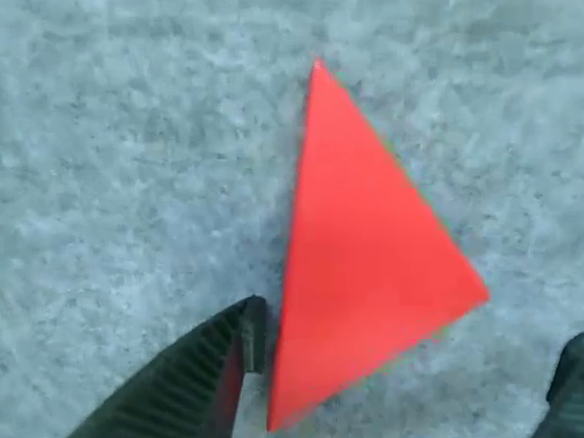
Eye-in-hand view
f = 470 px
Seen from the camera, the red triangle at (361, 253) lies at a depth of 4.2 inches.
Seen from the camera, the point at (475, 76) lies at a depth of 4.1 inches.
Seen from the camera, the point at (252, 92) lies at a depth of 4.1 inches.
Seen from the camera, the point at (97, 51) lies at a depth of 4.1 inches.
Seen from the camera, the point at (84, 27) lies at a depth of 4.0 inches.
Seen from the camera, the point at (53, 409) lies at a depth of 5.3 inches.
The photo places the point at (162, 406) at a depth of 3.4 inches.
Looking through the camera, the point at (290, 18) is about 3.9 inches away.
